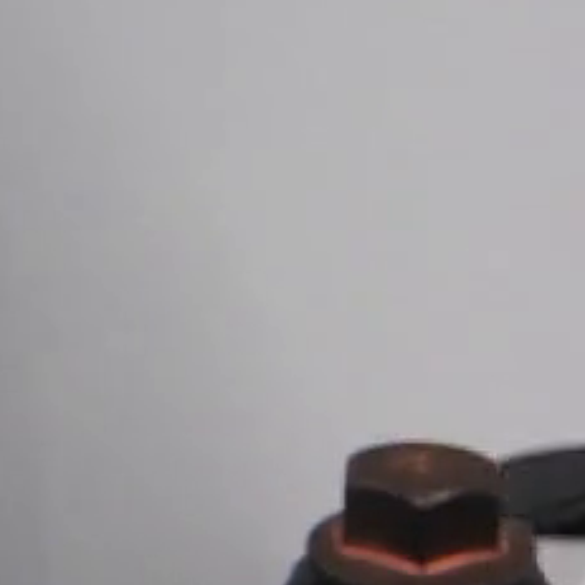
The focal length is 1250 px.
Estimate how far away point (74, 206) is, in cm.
103.3
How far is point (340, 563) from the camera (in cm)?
11.2
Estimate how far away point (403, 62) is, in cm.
85.9
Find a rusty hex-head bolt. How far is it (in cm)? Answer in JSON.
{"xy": [424, 502], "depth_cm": 11.1}
